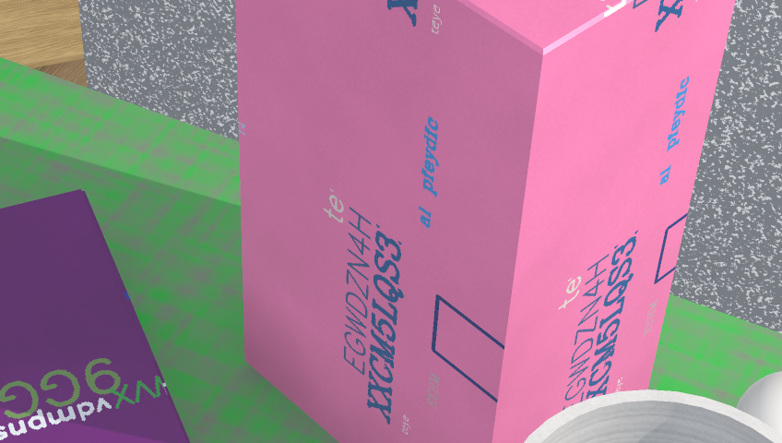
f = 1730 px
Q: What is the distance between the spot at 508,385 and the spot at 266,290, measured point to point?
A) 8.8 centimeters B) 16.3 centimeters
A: A) 8.8 centimeters
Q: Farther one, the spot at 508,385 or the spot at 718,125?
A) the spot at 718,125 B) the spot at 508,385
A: A) the spot at 718,125
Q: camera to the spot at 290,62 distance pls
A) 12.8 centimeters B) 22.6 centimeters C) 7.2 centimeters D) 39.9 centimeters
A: D) 39.9 centimeters
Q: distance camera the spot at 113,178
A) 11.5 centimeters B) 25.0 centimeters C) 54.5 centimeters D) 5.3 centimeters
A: C) 54.5 centimeters
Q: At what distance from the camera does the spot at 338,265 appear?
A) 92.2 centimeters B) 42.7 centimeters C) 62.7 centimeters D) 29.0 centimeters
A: B) 42.7 centimeters
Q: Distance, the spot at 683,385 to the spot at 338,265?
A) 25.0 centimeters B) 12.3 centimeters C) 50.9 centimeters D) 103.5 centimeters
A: B) 12.3 centimeters
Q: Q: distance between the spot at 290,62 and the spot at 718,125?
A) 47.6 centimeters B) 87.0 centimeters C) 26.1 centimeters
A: C) 26.1 centimeters
